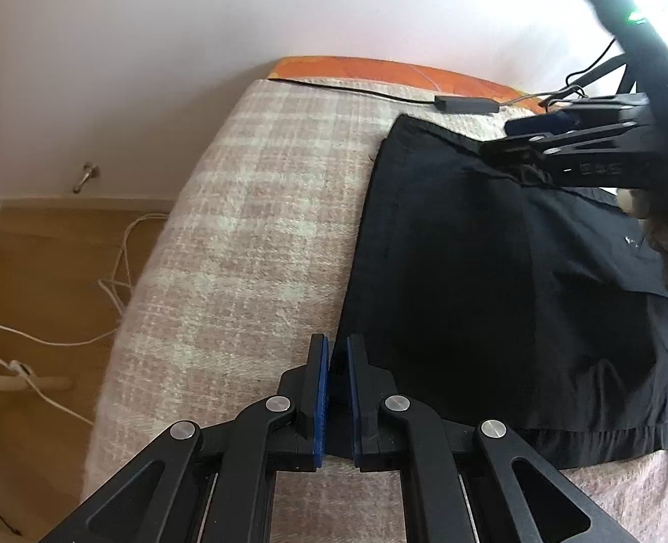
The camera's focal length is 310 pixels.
Based on this photo, what's the distance between the spot at pixel (302, 406) and the spot at pixel (462, 434)?
Options: 9.4 centimeters | 4.4 centimeters | 3.0 centimeters | 6.4 centimeters
Answer: 4.4 centimeters
depth of the spot at pixel (275, 118)
Options: 13.2 centimeters | 7.7 centimeters | 22.6 centimeters | 38.8 centimeters
Answer: 22.6 centimeters
The spot at pixel (326, 291) is it farther from camera than the spot at pixel (302, 406)?
Options: Yes | No
Answer: Yes
depth from camera for the spot at pixel (95, 255)
Options: 55.4 centimeters | 111.4 centimeters | 78.6 centimeters
Answer: 55.4 centimeters
need distance the spot at pixel (384, 422) to the spot at pixel (95, 255)
Options: 74.0 centimeters | 160.5 centimeters
Answer: 74.0 centimeters
Am I right that the spot at pixel (162, 275) is closer to the camera than the spot at pixel (384, 422), or not?
Options: No | Yes
Answer: No
